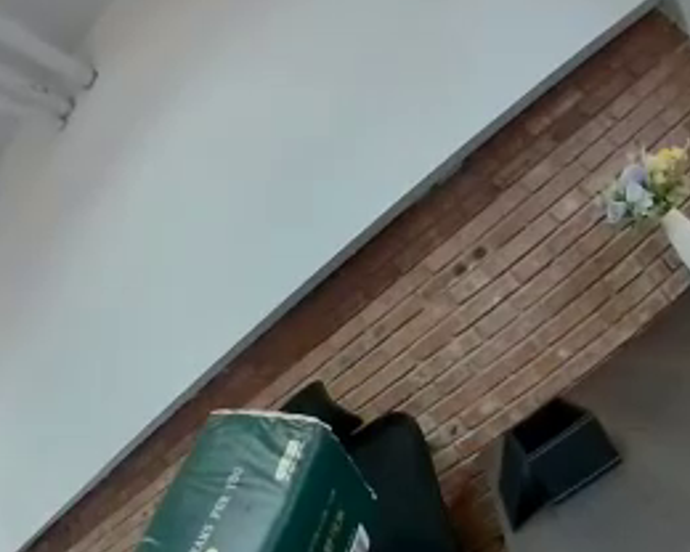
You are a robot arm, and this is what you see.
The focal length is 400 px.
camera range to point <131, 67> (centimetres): 140
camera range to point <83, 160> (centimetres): 138
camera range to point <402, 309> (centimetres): 114
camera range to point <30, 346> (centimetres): 132
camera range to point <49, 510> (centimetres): 118
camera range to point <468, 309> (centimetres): 110
